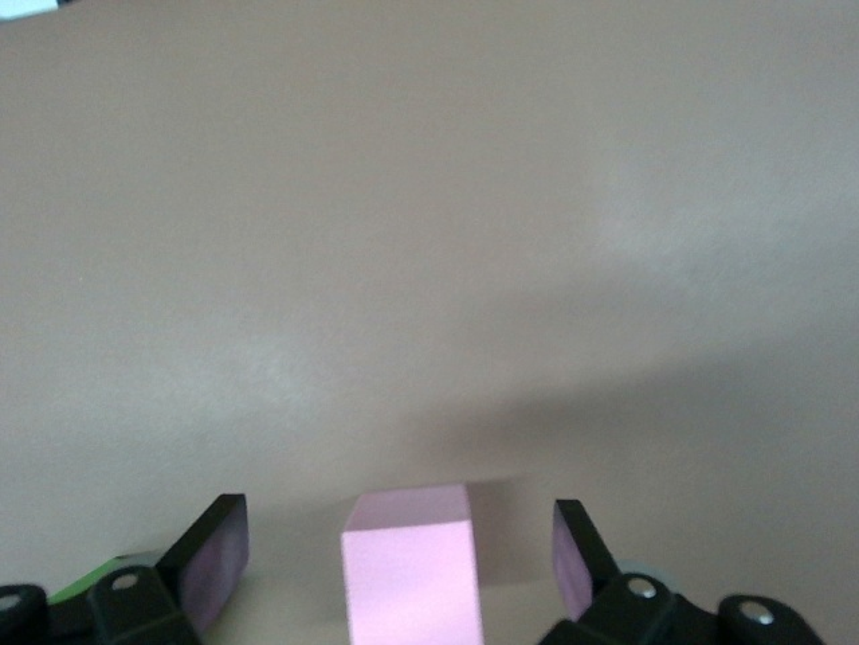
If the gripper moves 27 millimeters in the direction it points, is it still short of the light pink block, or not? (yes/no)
Yes.
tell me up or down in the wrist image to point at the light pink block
Down.
